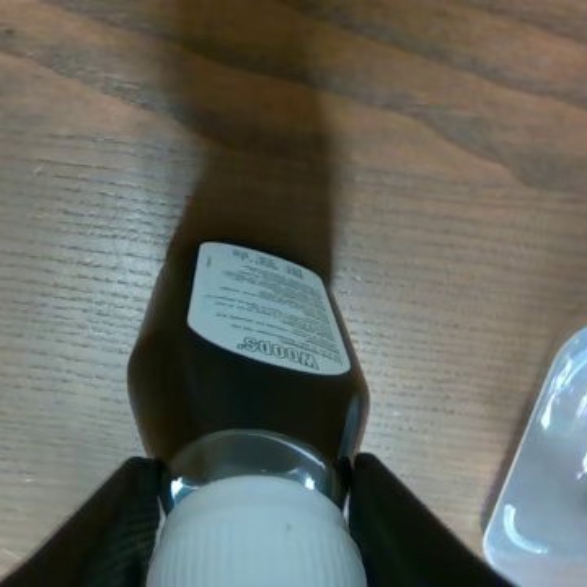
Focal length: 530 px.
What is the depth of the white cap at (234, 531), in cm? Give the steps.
True span ≈ 2.7 cm
Edges: (162, 531), (346, 531)
Span in the image = 346 - 162 = 184 px
Distance = focal length · true span / span in the image = 530 · 2.7 / 184 = 7.8 cm
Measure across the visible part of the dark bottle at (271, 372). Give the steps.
True span ≈ 4.8 cm
Edges: (129, 376), (359, 370)
Span in the image = √((359 - 129)² + (376 - 370)²) = 230 px
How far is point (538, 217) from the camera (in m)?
0.155
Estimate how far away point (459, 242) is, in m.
0.159
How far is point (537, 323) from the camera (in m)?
0.170
